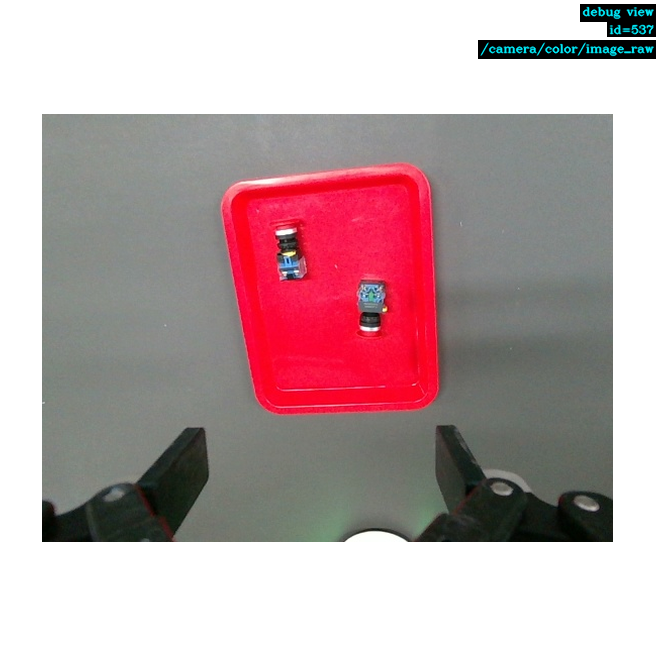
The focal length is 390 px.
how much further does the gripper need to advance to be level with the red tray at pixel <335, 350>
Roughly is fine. Around 40 cm forward.
